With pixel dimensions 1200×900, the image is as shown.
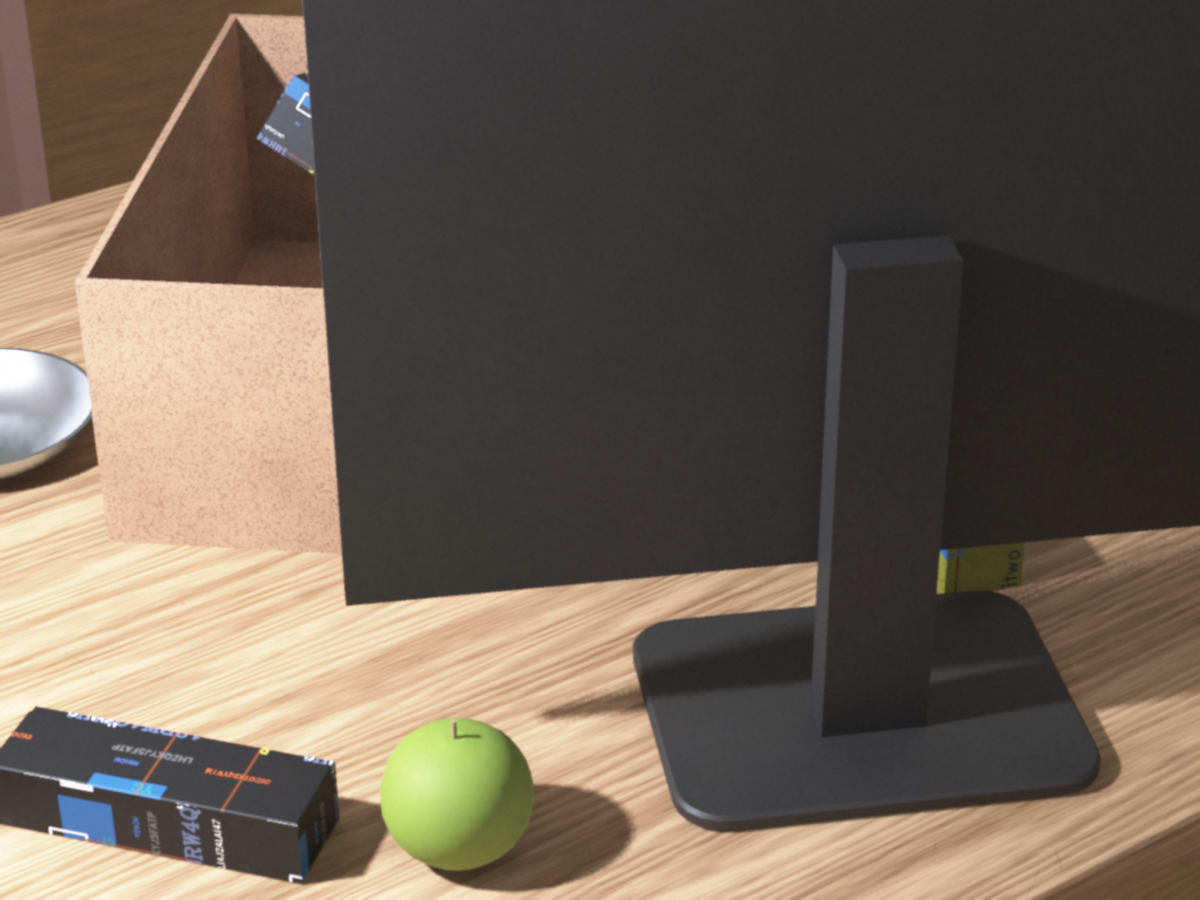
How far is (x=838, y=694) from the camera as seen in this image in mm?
1284

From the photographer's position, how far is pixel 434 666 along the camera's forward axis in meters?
1.367

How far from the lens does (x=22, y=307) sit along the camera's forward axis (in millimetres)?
1709

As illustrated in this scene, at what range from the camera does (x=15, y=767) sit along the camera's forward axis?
4.056ft

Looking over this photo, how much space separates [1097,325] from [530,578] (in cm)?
30.1

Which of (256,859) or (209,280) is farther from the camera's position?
(209,280)

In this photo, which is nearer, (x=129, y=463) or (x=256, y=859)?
(x=256, y=859)

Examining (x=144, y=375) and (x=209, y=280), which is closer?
(x=144, y=375)

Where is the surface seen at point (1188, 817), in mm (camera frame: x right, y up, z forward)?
(292, -182, 1259)

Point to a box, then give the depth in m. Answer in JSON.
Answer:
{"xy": [168, 793], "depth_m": 1.219}

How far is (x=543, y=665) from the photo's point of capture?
1.367m

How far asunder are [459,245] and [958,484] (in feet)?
0.945

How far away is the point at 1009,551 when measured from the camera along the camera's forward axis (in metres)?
1.412

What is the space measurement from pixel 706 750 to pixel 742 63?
364 mm

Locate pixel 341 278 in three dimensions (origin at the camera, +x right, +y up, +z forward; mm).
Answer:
(-117, 77, 1146)

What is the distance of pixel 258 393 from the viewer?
140.6 centimetres

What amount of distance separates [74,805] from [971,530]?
463mm

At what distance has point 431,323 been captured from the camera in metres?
1.166
